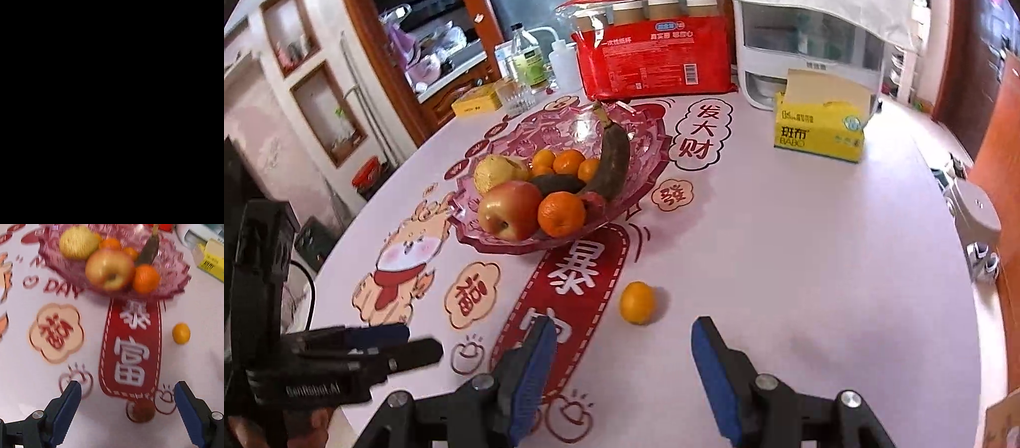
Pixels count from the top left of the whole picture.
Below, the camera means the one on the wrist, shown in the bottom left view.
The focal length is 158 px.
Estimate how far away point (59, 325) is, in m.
0.22
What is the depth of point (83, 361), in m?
0.21
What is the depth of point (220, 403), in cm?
25.2
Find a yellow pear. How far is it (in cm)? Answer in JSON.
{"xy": [78, 242], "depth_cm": 18.5}
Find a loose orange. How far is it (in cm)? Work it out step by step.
Position in the image: (180, 333)
Edge pixels: (178, 323), (184, 344)
Size in pixels = √((184 - 178)² + (344 - 323)²) = 22 px
Actual size ≈ 3.6 cm
Distance = focal length × actual size / size in pixels = 158 × 3.6 / 22 = 25.9 cm
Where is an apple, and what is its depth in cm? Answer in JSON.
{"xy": [109, 269], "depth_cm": 17.6}
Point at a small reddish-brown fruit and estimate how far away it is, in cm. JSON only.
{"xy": [143, 411], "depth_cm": 18.0}
